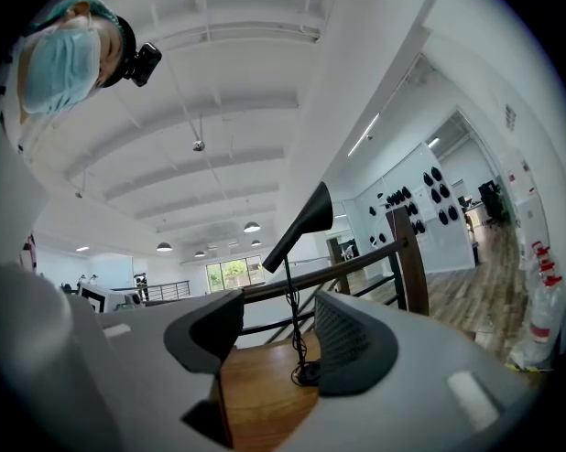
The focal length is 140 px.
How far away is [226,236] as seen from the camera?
683.8 centimetres

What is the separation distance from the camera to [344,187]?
431.7cm

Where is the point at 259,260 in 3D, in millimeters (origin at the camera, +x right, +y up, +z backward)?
(-1158, -1717, -6706)

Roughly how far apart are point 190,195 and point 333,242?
182.91 inches

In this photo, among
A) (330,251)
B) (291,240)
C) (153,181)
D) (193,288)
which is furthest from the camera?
(193,288)

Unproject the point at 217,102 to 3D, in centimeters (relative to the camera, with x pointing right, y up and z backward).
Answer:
(-111.6, 216.9, -175.3)

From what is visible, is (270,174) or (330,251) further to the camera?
(270,174)

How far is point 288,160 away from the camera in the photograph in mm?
3819

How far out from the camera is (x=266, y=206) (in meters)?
6.319

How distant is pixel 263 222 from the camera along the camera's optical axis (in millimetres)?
6997

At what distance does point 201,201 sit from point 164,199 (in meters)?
1.352

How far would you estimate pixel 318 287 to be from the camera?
7.114ft

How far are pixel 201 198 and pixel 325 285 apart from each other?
478.9 cm

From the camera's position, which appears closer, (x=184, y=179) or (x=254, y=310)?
(x=254, y=310)

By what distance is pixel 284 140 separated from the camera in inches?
127.99

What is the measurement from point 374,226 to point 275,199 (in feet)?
13.046

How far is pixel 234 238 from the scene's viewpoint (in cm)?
688.7

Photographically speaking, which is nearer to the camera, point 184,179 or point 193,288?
point 184,179

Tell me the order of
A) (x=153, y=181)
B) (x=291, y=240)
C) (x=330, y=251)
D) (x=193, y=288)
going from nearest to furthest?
(x=291, y=240) → (x=330, y=251) → (x=153, y=181) → (x=193, y=288)

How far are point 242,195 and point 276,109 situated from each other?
3.266 m

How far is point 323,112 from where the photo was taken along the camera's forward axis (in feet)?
5.497

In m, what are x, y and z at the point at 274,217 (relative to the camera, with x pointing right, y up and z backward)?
(-0.446, 0.447, -7.015)

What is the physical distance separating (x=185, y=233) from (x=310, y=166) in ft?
19.771
